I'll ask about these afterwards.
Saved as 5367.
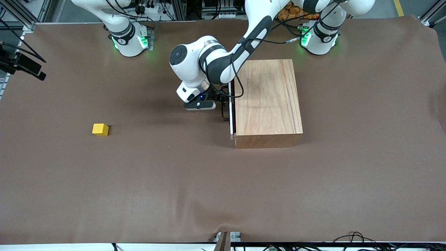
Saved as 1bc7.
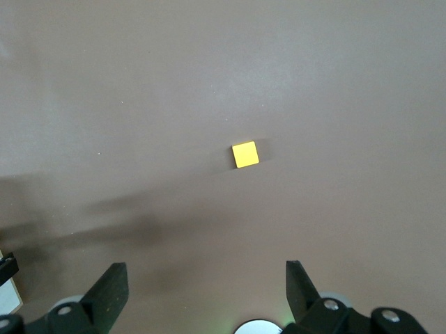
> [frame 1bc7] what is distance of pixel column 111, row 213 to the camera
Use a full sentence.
Relative to the camera, pixel column 111, row 213 sits at a depth of 67.2 centimetres.
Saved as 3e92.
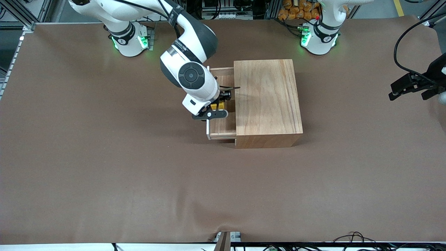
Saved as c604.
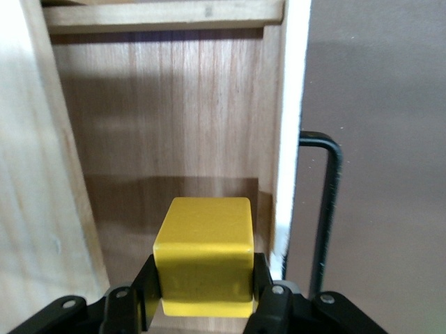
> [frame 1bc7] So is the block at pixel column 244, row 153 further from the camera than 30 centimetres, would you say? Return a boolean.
true
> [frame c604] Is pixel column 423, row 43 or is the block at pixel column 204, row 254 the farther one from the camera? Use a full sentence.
Of pixel column 423, row 43 and the block at pixel column 204, row 254, the one with the larger depth is pixel column 423, row 43.
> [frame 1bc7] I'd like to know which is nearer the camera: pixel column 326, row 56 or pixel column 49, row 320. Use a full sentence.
Comparing pixel column 326, row 56 and pixel column 49, row 320, the smaller distance from the camera belongs to pixel column 49, row 320.
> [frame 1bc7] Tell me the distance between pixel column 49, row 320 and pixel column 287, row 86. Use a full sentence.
Measured in 3D, the distance from pixel column 49, row 320 to pixel column 287, row 86 is 61.3 centimetres.
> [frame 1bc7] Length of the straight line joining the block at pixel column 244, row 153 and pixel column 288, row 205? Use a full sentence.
The estimated distance from pixel column 288, row 205 to the block at pixel column 244, row 153 is 17.8 centimetres.
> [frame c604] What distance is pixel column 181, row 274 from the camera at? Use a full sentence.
Pixel column 181, row 274 lies at roughly 13.2 centimetres from the camera.
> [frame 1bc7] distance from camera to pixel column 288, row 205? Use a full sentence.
Pixel column 288, row 205 is at a depth of 66.8 centimetres.
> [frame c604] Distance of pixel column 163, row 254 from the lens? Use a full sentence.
Pixel column 163, row 254 sits 12.8 centimetres from the camera.
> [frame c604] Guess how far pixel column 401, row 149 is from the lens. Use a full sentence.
The distance from the camera to pixel column 401, row 149 comes out to 31.8 centimetres.
